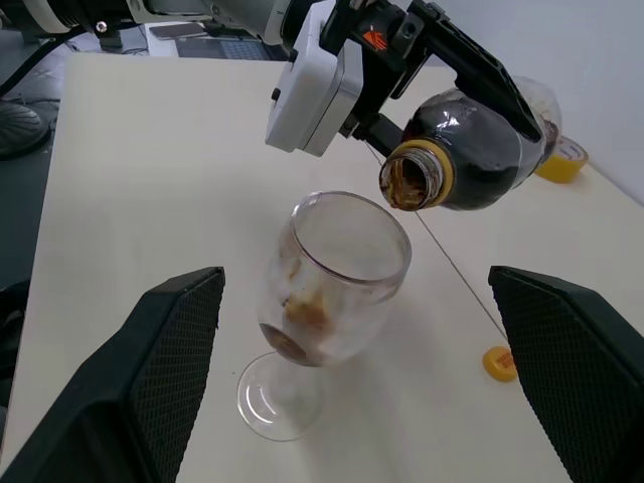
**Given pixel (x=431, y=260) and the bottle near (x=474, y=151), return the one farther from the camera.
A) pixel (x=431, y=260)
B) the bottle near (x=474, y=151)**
A)

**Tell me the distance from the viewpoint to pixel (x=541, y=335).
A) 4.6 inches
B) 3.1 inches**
B)

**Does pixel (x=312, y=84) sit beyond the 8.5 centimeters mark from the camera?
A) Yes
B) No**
A)

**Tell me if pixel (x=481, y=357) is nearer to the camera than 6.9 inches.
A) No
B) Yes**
A)

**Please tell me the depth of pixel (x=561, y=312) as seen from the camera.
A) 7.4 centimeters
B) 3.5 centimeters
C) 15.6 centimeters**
A)

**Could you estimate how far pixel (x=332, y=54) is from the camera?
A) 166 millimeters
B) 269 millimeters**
A)

